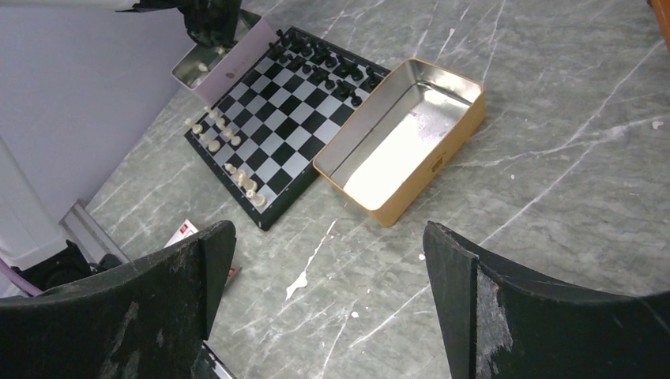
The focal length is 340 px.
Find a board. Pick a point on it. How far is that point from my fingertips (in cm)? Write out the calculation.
Where the fingertips would meet: at (327, 231), depth ≈ 14.9 cm
Board: at (280, 110), depth ≈ 53.7 cm
Forward = object depth - fingertip depth = 53.7 - 14.9 = 38.8 cm
Right of the fingertips ≈ -9.0 cm
Down from the fingertips ≈ -14.0 cm
Straight-line distance = √(forward² + right² + down²) = √(38.8² + (-9.0)² + (-14.0)²) = 42.2 cm
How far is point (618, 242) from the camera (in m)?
0.305
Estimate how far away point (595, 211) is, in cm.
32.2
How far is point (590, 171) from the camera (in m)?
0.340
